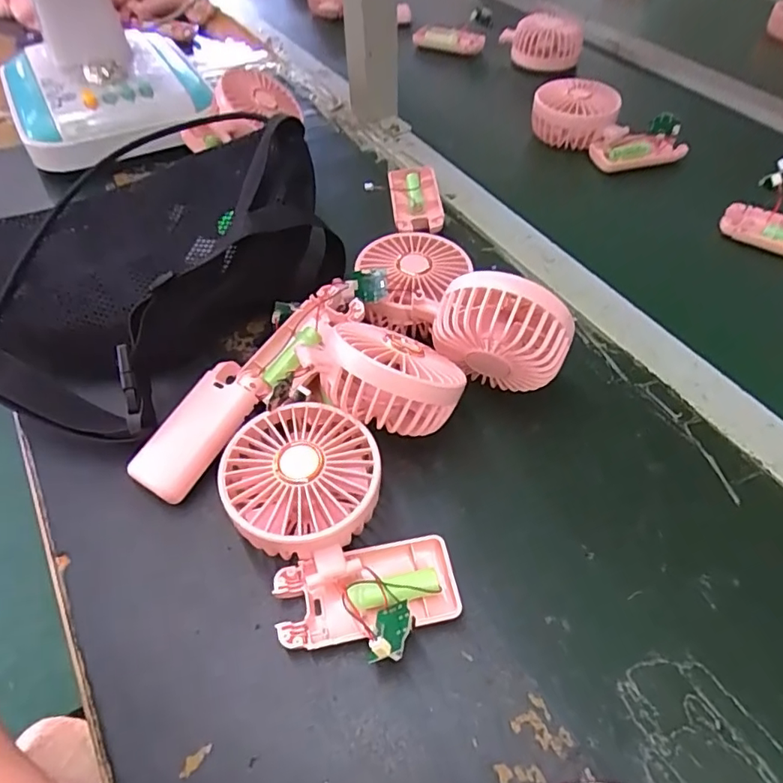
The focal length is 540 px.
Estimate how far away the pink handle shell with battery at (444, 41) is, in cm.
68.0
